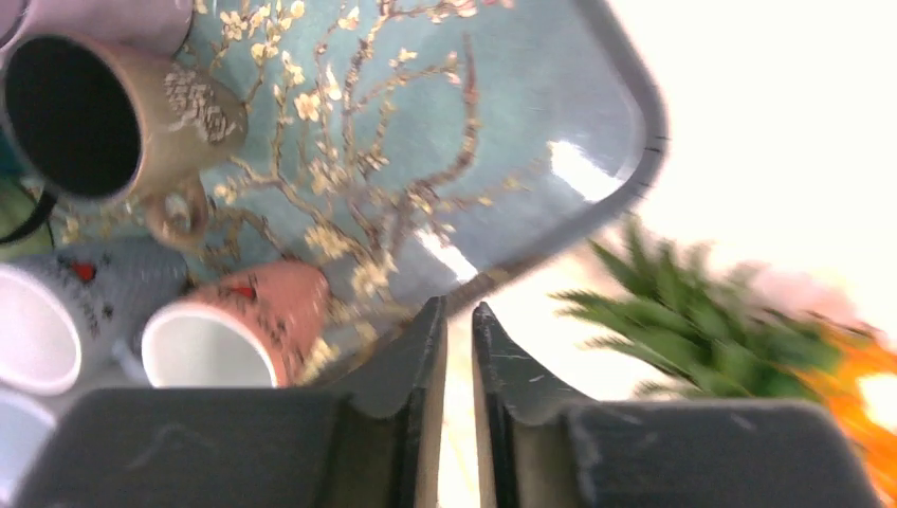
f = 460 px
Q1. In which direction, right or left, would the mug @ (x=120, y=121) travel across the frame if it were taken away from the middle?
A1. Left

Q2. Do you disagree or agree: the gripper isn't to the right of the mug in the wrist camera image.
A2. Disagree

